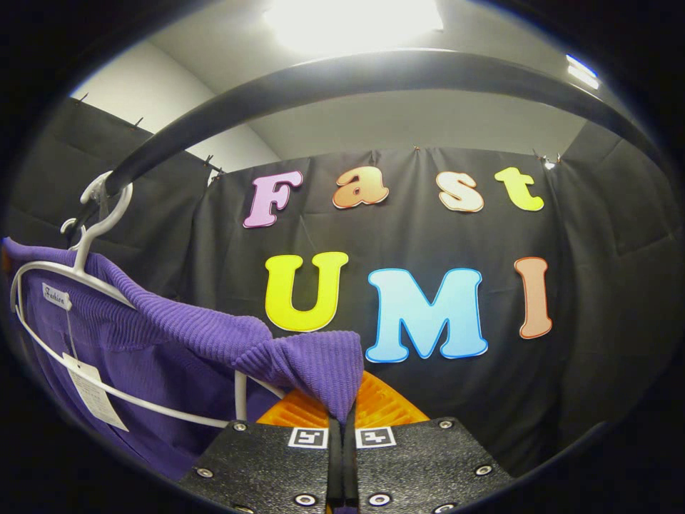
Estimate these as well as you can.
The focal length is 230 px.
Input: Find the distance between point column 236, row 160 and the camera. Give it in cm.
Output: The camera is 169.0 centimeters from point column 236, row 160.
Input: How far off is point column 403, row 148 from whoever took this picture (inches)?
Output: I'd estimate 37.8 inches.
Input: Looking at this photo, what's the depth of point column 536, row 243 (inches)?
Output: 24.3 inches from the camera.
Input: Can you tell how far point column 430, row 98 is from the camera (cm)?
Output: Close to 145.1 centimeters.
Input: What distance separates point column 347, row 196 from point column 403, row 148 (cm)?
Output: Best guess: 41.2 centimeters.
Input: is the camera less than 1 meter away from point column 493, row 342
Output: yes
